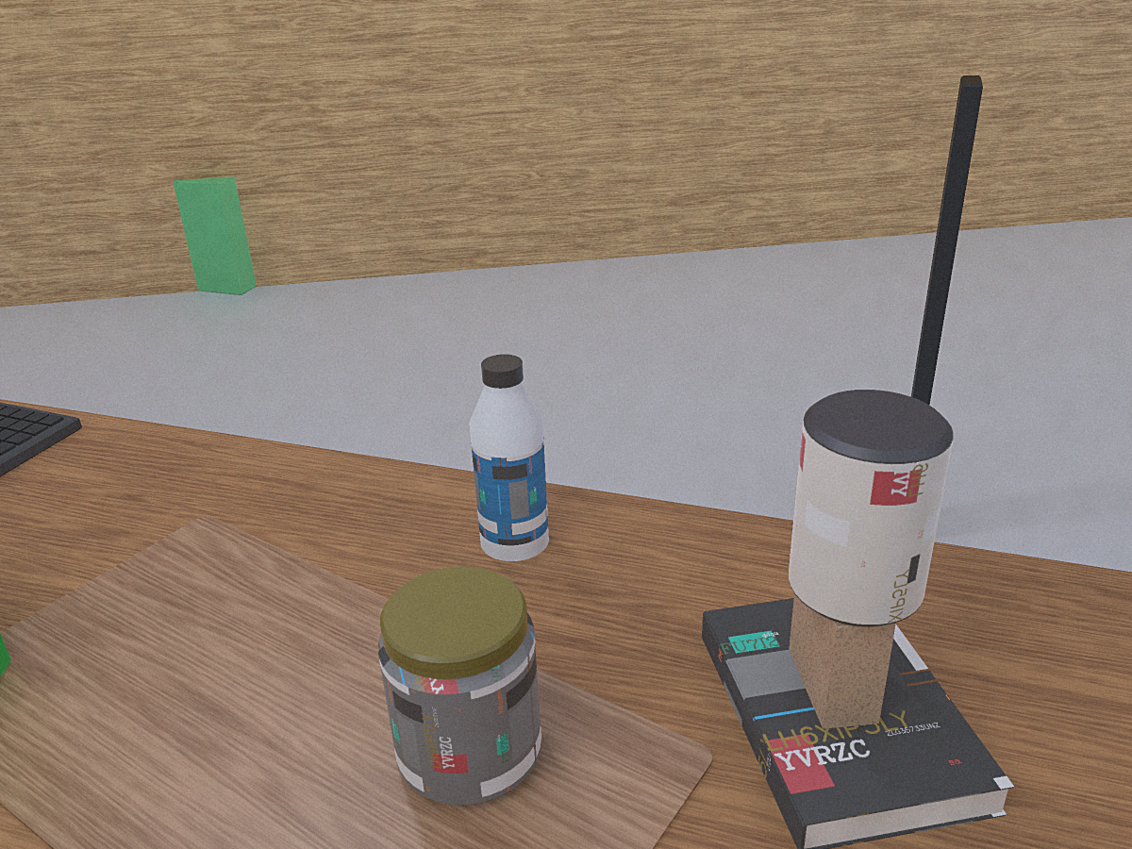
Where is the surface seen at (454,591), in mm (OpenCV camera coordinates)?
(-62, 94, 538)

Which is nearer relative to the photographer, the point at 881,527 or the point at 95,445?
the point at 881,527

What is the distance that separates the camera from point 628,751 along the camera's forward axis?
573 millimetres

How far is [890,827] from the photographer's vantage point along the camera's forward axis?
1.699ft

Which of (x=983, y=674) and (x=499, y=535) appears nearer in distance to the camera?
(x=983, y=674)

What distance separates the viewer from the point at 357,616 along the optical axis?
0.690m

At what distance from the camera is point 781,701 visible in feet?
1.892

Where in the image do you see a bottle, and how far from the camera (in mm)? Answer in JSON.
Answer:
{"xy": [508, 464], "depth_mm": 703}

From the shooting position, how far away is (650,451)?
221.9 centimetres

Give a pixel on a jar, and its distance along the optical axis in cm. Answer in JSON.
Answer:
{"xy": [460, 684], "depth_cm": 49.8}

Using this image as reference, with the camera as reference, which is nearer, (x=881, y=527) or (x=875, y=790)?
(x=881, y=527)

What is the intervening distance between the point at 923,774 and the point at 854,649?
0.077 meters

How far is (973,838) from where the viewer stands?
51.6 cm

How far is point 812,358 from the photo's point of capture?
8.597 feet

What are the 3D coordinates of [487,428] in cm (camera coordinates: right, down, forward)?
(-5.7, 0.3, 69.5)

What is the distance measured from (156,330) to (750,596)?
2.687m

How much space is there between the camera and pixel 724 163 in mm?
3287

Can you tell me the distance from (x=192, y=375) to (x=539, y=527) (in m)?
2.182

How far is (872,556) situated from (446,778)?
0.258 metres
